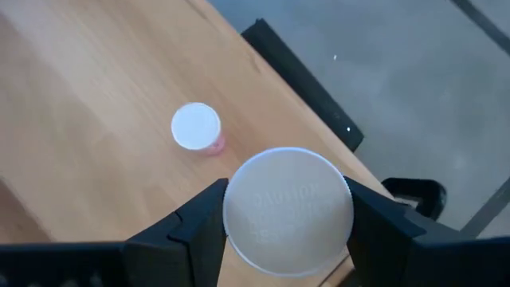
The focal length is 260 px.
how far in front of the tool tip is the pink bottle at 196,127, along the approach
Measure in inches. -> 1.5
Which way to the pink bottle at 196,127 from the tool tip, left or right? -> left
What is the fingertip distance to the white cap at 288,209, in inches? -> 0.8
